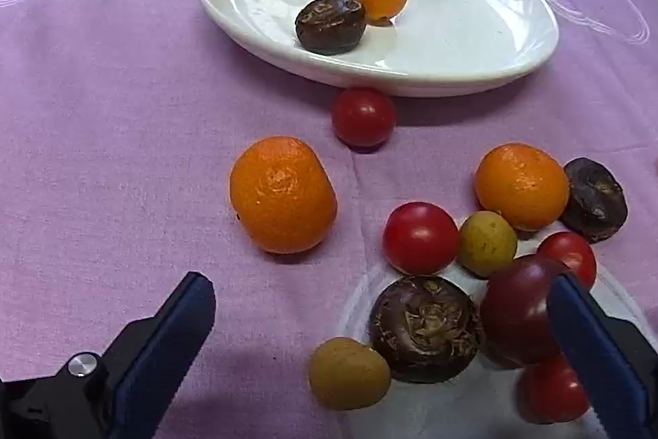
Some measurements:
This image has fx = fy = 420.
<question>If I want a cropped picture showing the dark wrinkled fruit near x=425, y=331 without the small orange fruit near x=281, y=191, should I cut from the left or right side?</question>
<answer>Left.</answer>
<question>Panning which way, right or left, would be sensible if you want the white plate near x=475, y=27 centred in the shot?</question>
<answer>Right.</answer>
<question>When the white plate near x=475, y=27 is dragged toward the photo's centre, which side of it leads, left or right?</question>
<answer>Left.</answer>
